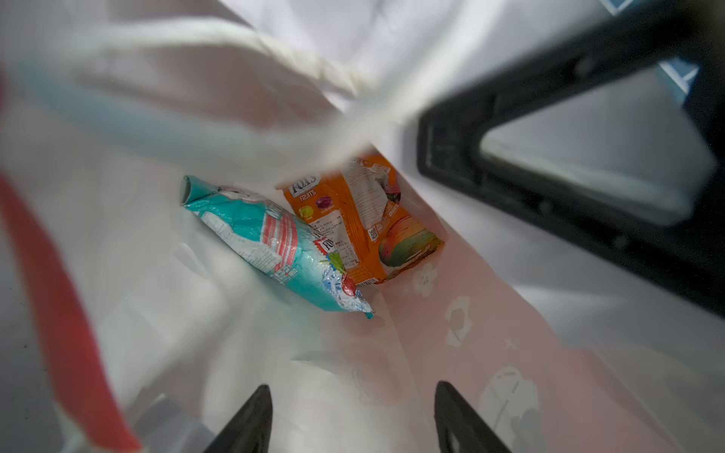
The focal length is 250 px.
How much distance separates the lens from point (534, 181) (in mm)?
56

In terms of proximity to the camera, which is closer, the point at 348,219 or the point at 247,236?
the point at 247,236

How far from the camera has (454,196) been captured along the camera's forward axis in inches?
2.61

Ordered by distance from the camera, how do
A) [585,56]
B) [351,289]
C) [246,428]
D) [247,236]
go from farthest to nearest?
[351,289] > [247,236] > [246,428] > [585,56]

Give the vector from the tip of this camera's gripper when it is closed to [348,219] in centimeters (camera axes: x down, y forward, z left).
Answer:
(-7.5, 14.6, 0.4)

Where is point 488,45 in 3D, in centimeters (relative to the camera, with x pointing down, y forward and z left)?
(-4.1, 5.5, -2.9)

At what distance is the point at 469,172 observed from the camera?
0.061 meters

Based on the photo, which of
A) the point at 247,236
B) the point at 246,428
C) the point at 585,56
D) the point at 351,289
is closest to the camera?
the point at 585,56

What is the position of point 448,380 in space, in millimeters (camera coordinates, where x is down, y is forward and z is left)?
(108, 221, -83)

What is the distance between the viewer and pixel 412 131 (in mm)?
66

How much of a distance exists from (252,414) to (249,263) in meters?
0.160

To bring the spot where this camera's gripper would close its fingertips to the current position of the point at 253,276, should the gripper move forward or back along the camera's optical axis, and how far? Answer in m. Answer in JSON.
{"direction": "forward", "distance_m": 0.141}

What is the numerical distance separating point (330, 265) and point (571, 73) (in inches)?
7.48

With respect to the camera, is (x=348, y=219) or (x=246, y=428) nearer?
(x=246, y=428)

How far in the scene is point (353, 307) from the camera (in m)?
0.234

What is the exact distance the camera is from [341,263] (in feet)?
0.763

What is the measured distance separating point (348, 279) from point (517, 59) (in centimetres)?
19.3

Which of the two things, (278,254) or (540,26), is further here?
(278,254)

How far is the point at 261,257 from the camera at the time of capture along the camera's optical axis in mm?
209

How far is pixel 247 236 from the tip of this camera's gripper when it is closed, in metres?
0.147

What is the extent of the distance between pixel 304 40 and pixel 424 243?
0.202m

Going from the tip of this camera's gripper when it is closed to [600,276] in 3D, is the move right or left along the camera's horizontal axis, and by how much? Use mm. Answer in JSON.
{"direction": "right", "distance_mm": 63}

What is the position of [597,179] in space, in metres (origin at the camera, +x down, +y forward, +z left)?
(-0.014, 0.055, -0.053)

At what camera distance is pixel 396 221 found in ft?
0.776

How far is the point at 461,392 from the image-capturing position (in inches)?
8.13

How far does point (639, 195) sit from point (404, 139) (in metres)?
0.052

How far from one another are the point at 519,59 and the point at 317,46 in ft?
0.151
